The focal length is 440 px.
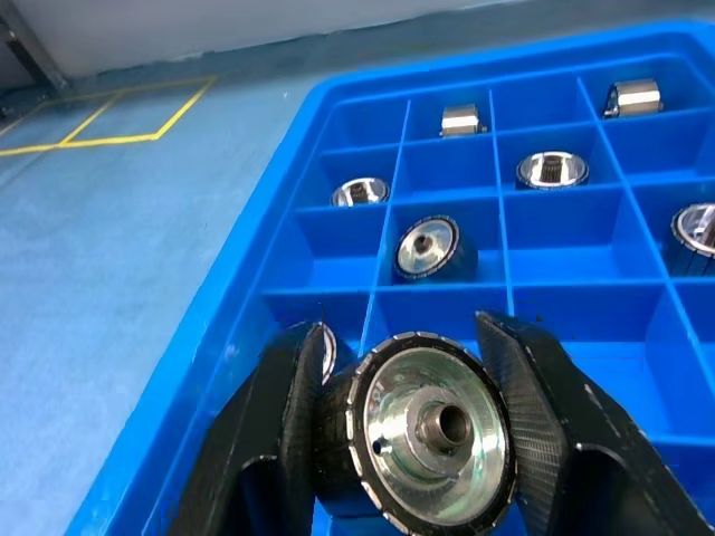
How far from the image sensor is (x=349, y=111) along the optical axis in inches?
11.82

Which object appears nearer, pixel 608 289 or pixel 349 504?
pixel 349 504

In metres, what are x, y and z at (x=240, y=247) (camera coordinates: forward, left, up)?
(0.184, 0.050, 0.010)

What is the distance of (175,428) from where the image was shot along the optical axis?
0.440ft

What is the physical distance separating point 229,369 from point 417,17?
0.557m

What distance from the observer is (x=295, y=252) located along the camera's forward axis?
0.220 meters

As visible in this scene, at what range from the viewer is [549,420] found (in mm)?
67

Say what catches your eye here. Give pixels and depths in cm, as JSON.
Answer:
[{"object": "roller", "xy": [436, 429], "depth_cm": 8.1}]

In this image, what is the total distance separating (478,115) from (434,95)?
0.034 meters

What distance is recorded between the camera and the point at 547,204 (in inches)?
7.85

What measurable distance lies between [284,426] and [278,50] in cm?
62.6

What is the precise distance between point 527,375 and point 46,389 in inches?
10.32

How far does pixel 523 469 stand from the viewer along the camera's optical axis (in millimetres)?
80

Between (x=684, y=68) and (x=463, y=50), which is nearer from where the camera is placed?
(x=684, y=68)

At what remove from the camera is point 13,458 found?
0.209 meters

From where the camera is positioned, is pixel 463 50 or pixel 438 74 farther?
pixel 463 50

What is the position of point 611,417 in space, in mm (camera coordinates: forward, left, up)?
(66, -38, -22)

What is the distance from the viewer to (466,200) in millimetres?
206
